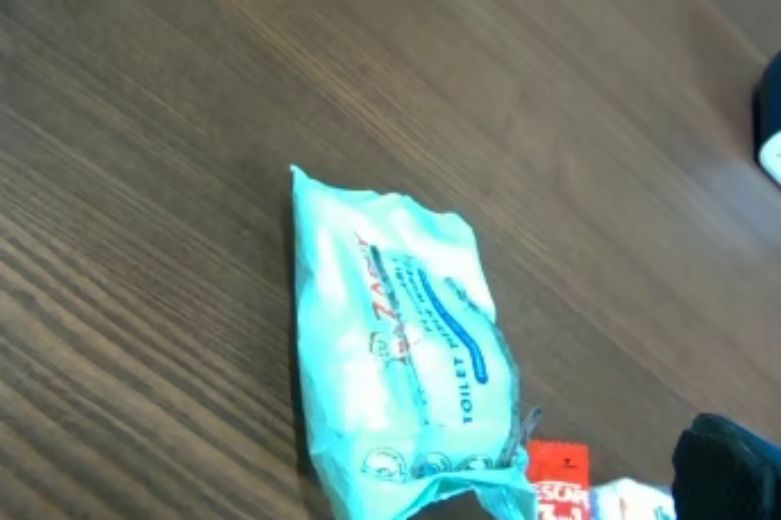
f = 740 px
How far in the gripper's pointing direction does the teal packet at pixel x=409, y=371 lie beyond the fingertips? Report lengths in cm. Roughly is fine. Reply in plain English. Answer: That'd be 10 cm.
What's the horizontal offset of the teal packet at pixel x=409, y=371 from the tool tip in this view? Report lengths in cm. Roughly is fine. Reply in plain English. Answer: Best guess: 3 cm right.
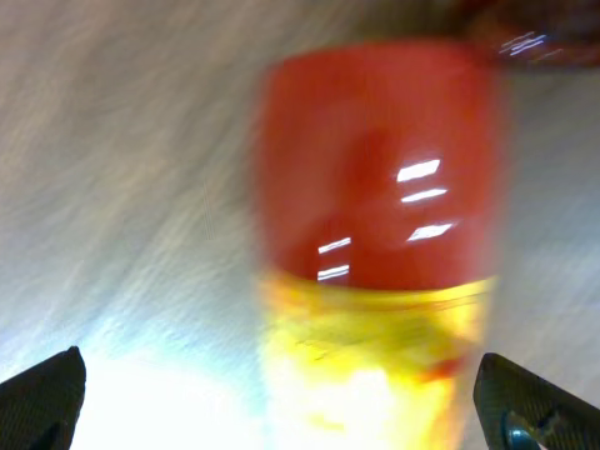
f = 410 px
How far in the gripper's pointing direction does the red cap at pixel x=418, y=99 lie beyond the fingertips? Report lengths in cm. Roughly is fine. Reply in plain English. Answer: That'd be 5 cm.
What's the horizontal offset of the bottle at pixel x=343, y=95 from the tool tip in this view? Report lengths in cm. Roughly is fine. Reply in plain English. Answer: Best guess: 2 cm right.
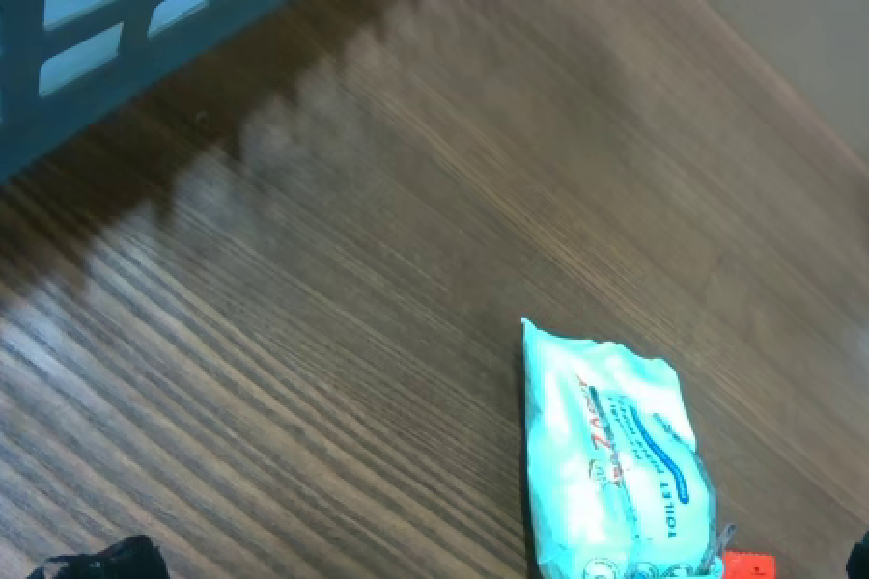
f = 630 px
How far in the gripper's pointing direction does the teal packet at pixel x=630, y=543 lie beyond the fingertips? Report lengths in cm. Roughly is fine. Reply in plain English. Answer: That'd be 8 cm.
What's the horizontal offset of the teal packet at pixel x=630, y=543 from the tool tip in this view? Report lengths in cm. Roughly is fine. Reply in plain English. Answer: Best guess: 3 cm right.
